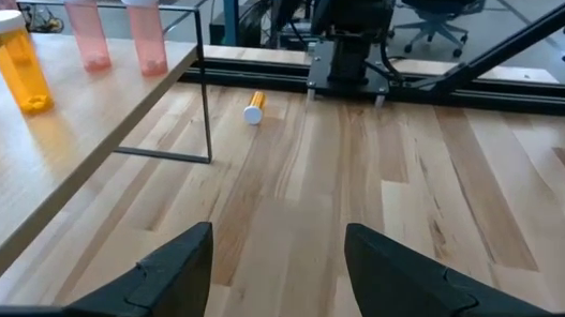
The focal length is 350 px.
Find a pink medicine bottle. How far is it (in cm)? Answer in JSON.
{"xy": [143, 14], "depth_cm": 26.7}
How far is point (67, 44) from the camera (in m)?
0.34
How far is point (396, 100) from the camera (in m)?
0.54
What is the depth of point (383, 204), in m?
0.37
